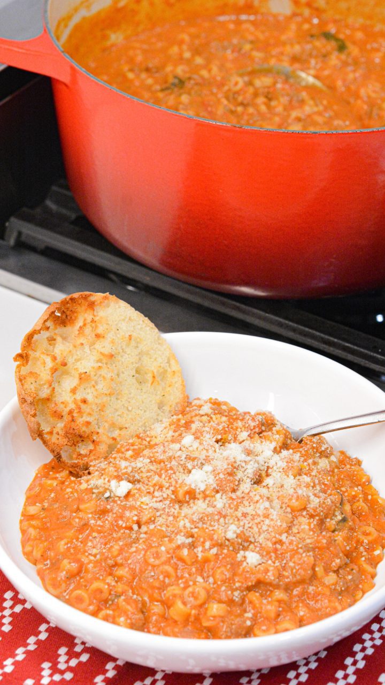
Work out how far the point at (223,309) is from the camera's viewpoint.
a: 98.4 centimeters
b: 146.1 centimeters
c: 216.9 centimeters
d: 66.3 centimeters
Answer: d
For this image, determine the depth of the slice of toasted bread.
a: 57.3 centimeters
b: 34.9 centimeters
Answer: a
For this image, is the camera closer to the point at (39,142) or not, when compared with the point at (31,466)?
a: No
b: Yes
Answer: a
